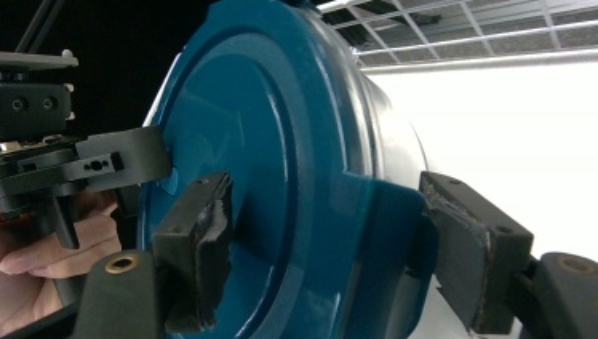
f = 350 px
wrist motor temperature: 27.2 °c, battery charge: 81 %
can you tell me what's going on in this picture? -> a dark gripper is around a container with a shiny teal-blue lid, with part of someone's hand at the left and a white wire rack at the top.
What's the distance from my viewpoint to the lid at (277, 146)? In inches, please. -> 3.4
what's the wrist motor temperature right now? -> 27.2 °c
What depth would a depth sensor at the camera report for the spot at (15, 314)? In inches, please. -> 8.3
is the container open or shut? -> shut, the lid is on
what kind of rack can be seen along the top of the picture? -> a white wire rack
